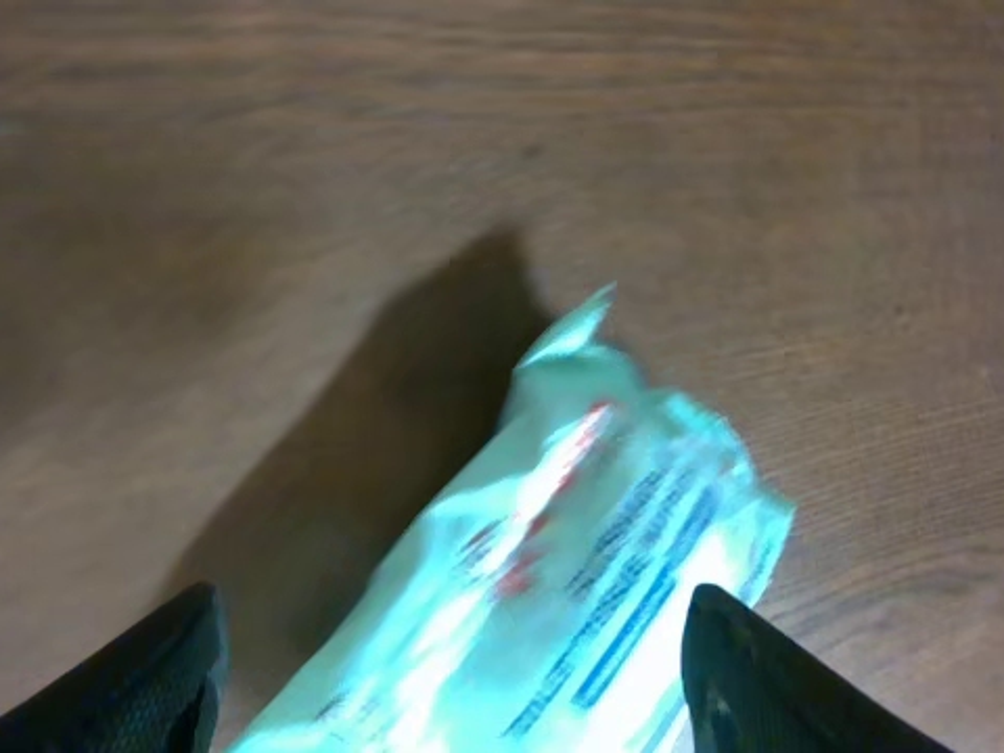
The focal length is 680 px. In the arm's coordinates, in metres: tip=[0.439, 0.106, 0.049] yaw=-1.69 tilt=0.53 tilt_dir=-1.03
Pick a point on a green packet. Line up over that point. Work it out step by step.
Green packet: at (503, 649)
Where the gripper would land: (332, 507)
Error right in the picture ≈ 0.020 m
Error up in the picture ≈ -0.017 m
Picture right, in the arm's axes = (cos(yaw), sin(yaw)) = (cos(-1.69), sin(-1.69)) = (-0.119, -0.993)
Picture up, in the arm's axes = (-sin(yaw), cos(yaw)) = (0.993, -0.119)
Move = error right · picture right + error up · picture up = 0.020 · (-0.119, -0.993) + (-0.017) · (0.993, -0.119) = (-0.019, -0.018) m
Goal = tip + move = (0.439, 0.106) + (-0.019, -0.018) = (0.420, 0.088) m
Length of the move = √((-0.019)² + (-0.018)²) = 0.026 m
Lined up to begin with (within 0.02 m)? 0.026 ≥ 0.02, so no
